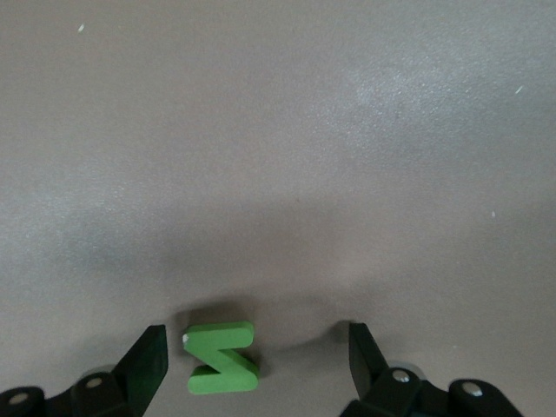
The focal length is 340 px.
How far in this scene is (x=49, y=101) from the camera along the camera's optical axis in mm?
147

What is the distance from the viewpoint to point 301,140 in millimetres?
145

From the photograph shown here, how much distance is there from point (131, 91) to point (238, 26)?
54mm

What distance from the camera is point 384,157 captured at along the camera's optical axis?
0.473 ft

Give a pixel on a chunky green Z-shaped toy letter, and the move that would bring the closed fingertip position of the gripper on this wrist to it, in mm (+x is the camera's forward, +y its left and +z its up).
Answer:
[221,356], offset (-16, 15, -5)

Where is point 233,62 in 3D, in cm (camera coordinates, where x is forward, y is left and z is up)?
(14.3, 2.0, 6.3)

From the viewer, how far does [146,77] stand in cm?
14.5

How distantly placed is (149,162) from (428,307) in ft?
0.459

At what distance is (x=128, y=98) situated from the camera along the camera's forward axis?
0.146 meters

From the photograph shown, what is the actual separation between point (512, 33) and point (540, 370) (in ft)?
0.484

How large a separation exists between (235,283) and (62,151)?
9.8 centimetres

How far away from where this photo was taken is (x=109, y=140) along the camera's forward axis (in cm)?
14.8

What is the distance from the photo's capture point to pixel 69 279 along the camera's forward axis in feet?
0.508

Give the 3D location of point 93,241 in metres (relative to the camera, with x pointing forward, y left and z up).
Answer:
(0.153, 0.085, -0.015)

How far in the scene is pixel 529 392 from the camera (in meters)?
0.151
